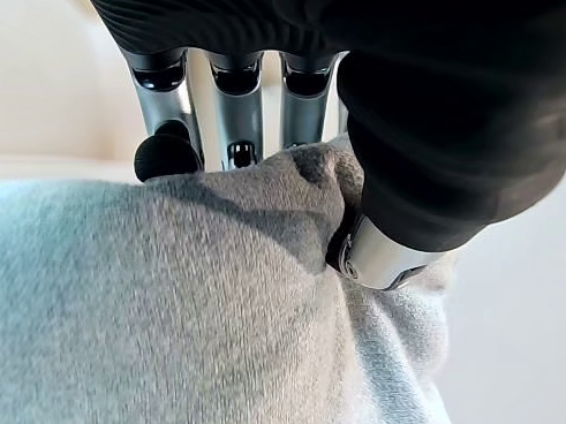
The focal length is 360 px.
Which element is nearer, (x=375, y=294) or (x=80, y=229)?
(x=80, y=229)

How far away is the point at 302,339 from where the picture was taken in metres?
0.077

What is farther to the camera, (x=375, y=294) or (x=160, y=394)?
(x=375, y=294)

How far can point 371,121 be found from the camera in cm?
6.5

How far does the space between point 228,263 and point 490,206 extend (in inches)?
1.94

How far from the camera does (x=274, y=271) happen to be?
75mm

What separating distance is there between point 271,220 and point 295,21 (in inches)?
1.47

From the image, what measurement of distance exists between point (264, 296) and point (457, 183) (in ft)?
0.135

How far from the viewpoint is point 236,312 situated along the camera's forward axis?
0.071 metres

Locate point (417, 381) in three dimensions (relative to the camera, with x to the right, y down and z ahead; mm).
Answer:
(43, 54, 114)

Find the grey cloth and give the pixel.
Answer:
[180, 331]

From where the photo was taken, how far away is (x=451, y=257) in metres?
0.119

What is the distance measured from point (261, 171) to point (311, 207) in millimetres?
15

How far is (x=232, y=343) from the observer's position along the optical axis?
71 mm

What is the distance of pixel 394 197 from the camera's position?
0.071m

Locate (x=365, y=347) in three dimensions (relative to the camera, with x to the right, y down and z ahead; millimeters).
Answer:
(25, 41, 107)

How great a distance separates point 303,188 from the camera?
8.5 cm
